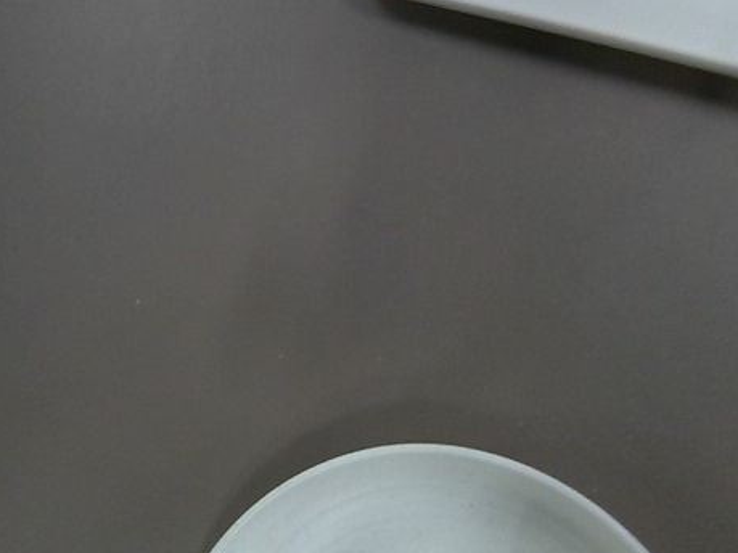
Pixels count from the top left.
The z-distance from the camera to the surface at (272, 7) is 0.374 m.
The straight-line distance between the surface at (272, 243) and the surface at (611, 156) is 0.151 m.
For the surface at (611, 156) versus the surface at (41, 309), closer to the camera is the surface at (611, 156).
